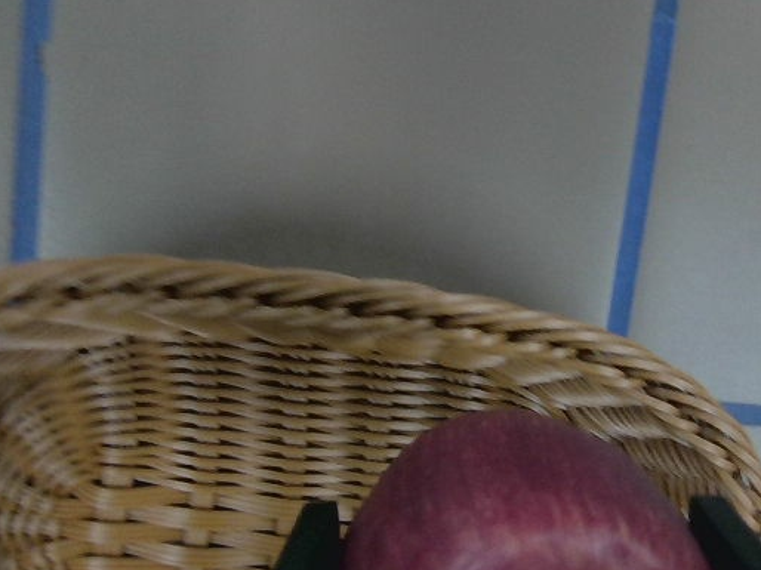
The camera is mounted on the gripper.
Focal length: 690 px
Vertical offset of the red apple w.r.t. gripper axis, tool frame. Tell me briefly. You need 1.5 centimeters up.
